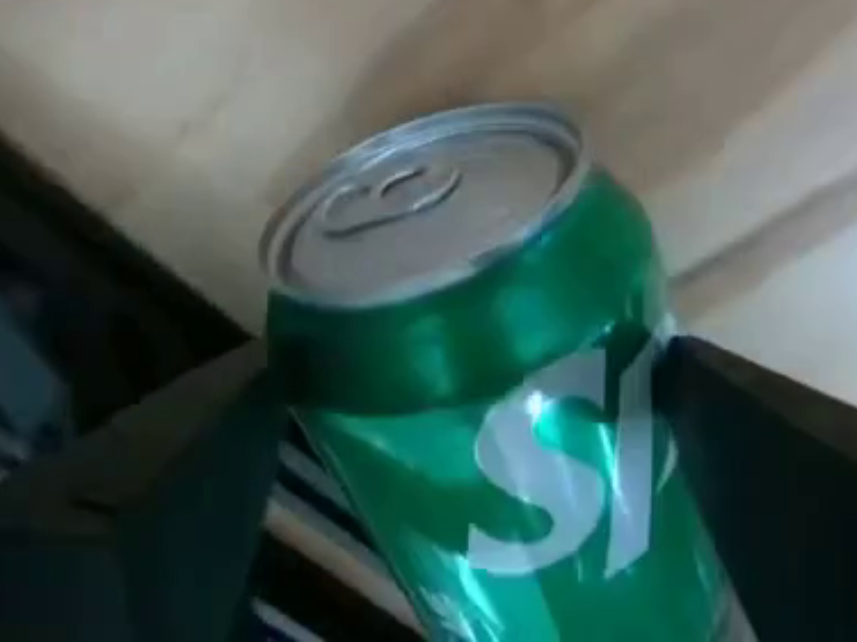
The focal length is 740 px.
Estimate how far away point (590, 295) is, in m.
0.097
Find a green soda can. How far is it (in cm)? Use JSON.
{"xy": [469, 314], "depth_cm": 9.3}
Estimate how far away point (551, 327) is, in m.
0.094
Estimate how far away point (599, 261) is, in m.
0.098
